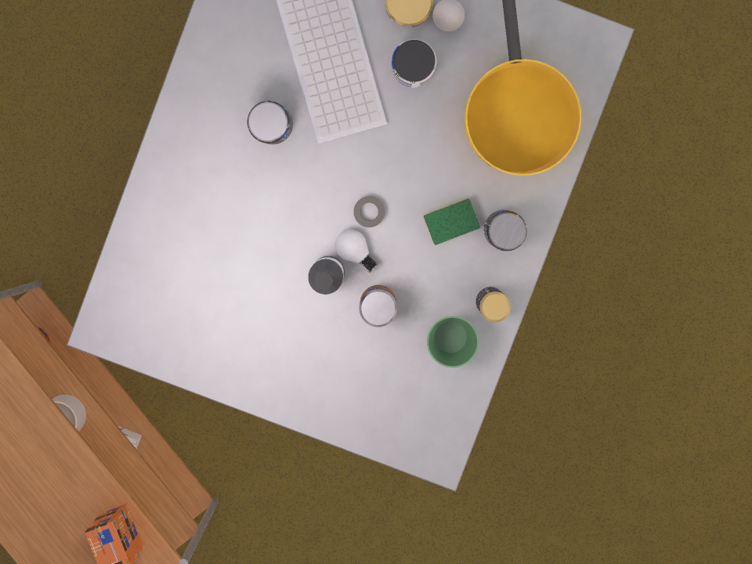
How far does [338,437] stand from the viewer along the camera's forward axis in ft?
9.99

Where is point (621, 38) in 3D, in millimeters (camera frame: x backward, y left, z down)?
(-2998, -439, -434)

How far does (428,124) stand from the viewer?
300.9 centimetres

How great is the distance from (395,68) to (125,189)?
54.9cm

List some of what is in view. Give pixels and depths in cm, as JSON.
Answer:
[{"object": "bulb", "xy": [354, 248], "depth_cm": 296.9}, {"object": "jar", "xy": [413, 63], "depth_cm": 285.1}]

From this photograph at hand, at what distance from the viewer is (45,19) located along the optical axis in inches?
153.13

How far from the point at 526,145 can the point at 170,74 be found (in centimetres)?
65.1

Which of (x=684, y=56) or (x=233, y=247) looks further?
(x=684, y=56)

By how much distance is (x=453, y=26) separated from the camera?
2.95m

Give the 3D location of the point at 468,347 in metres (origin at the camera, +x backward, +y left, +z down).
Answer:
(-2.994, -0.166, 0.117)

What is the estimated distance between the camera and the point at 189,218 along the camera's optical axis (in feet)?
9.91

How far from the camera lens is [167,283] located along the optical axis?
303.0 centimetres

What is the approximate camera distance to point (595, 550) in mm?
3965

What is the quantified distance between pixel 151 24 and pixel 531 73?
1216mm

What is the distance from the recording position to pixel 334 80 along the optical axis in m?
2.99

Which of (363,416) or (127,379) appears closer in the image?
(363,416)

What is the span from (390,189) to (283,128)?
0.828 feet

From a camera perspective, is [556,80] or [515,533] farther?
[515,533]
